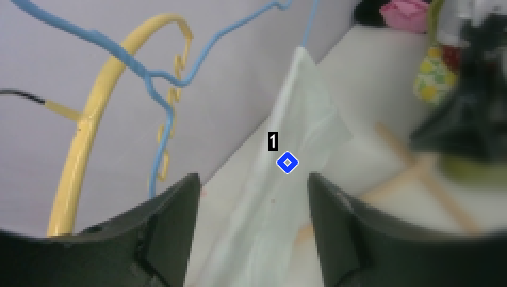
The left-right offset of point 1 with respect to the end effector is 1.4 inches right.
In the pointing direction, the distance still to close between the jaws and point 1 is 3.4 inches.
